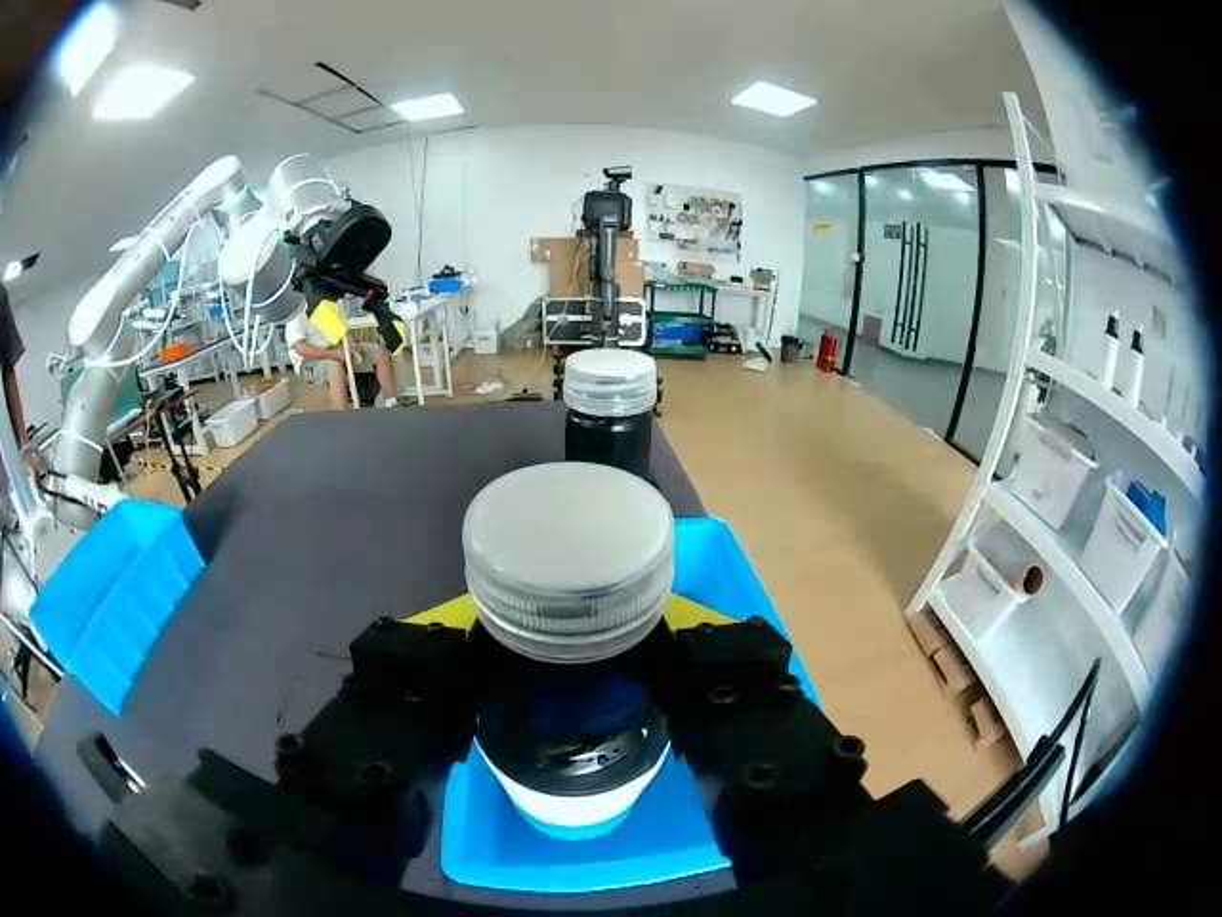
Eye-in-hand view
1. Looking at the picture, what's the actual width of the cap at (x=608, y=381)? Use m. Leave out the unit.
0.039
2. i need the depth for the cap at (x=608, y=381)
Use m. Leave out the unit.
0.161
